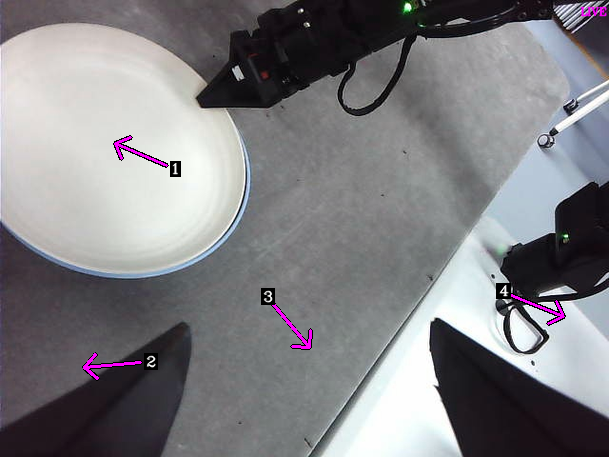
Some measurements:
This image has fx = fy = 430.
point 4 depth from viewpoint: 558 millimeters.
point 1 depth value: 337 millimeters.
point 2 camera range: 299 millimeters.
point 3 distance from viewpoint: 383 millimeters.
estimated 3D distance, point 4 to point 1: 554 millimeters.
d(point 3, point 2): 176 millimeters.
